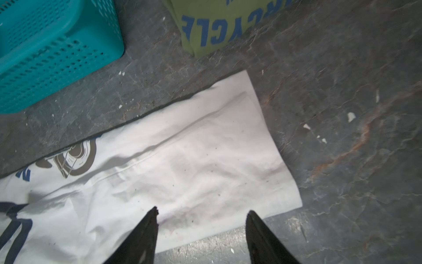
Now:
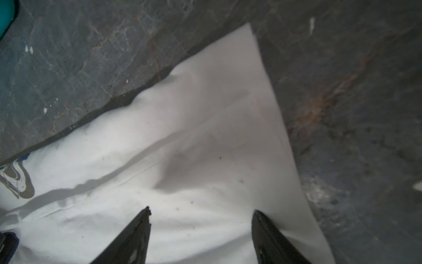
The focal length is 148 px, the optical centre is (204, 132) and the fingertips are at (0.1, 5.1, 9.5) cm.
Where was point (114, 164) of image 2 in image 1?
[172, 132]
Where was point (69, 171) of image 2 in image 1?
[134, 141]
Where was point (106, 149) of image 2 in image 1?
[167, 124]
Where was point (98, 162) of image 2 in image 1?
[160, 132]
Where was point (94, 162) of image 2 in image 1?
[157, 133]
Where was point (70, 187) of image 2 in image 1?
[127, 155]
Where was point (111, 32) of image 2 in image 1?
[179, 69]
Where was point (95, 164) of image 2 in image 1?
[157, 134]
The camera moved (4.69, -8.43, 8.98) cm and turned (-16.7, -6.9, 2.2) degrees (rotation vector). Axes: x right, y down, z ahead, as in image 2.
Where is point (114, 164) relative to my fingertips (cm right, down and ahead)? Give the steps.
Same point in image 1: (172, 132)
Lens distortion: small
Corrected for the turn = (172, 132) rotated by (16.7, 6.9, -2.2) degrees = (189, 89)
Disparity in x = 189 - 114 = 75 px
Pixels from centre = 189 - 204 = -15 px
Depth = (focal length × move right - pixels from centre × move ahead) / disparity = (148 × 4.69 - (-15) × 8.98) / 75 = (694.12 - (-134.7)) / 75 = 828.82 / 75 = 11.1 cm
Right of the camera ≈ -6.7 cm
Down from the camera ≈ 2.2 cm
From the fingertips = (right, down, depth) - fingertips = (-6.7, 2.2, 11.1) - (0.1, 5.1, 9.5) = (-6.8, -2.9, 1.6) cm
Between the fingers? no
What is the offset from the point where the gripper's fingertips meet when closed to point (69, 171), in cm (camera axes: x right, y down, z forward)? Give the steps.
Same point in image 1: (134, 141)
Lens distortion: small
Corrected for the turn = (134, 141) rotated by (16.7, 6.9, -2.2) degrees = (153, 100)
Disparity in x = 153 - 69 = 84 px
Pixels from centre = 153 - 204 = -51 px
Depth = (focal length × move right - pixels from centre × move ahead) / disparity = (148 × 4.69 - (-51) × 8.98) / 84 = (694.12 - (-457.98)) / 84 = 1152.1 / 84 = 13.7 cm
Right of the camera ≈ -12.5 cm
Down from the camera ≈ 3.4 cm
From the fingertips = (right, down, depth) - fingertips = (-12.5, 3.4, 13.7) - (0.1, 5.1, 9.5) = (-12.6, -1.7, 4.2) cm
Between the fingers? no
